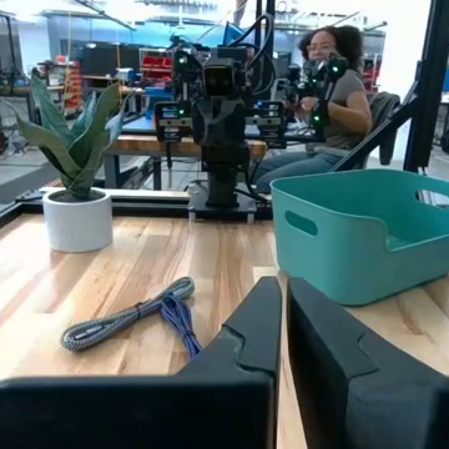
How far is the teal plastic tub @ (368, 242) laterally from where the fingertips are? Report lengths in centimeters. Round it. right 11 cm
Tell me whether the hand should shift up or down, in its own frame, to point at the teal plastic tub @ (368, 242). down
